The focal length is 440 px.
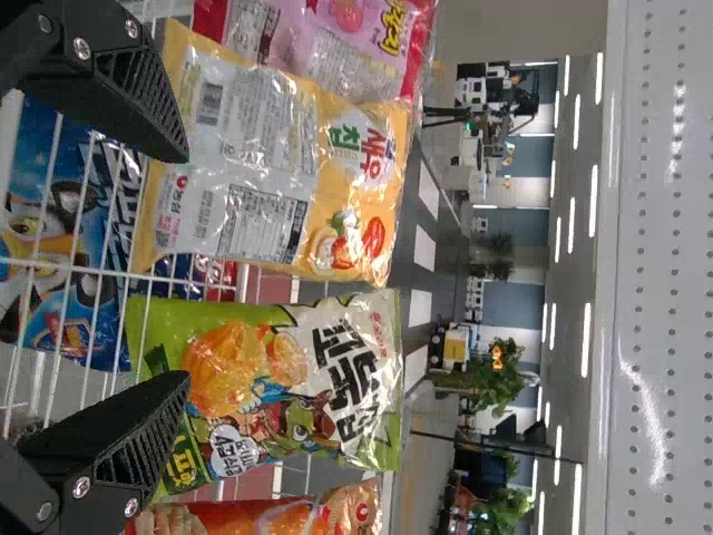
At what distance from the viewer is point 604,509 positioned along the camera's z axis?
1.134 ft

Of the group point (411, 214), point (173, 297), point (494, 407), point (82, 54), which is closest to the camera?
point (82, 54)

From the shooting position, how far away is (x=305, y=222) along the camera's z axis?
0.363m

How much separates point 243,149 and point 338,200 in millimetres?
87

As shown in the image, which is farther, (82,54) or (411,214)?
(411,214)

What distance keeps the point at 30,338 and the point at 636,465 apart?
53.0 cm

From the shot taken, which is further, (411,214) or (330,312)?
(411,214)

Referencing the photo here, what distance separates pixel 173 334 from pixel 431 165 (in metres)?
6.085

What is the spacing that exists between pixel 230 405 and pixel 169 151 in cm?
24.3

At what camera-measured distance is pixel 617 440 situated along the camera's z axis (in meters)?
0.350

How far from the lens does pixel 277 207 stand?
0.348 m

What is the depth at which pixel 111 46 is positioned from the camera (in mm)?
112

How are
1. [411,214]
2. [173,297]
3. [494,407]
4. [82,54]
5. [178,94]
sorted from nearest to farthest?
[82,54]
[178,94]
[173,297]
[411,214]
[494,407]

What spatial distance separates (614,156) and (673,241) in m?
0.085

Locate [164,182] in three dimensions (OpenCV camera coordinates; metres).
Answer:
(-0.145, -0.061, 0.322)

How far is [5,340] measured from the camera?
395 mm

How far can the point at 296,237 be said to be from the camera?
36.3 centimetres

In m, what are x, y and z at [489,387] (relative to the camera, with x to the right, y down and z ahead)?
(2.042, 1.957, 6.985)

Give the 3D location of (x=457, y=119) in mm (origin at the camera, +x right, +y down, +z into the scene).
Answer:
(489, -742, 2236)

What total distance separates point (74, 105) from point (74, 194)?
298 mm

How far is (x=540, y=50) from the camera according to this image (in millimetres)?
2079

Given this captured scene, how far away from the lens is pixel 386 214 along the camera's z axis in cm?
42.4

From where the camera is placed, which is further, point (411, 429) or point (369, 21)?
point (411, 429)
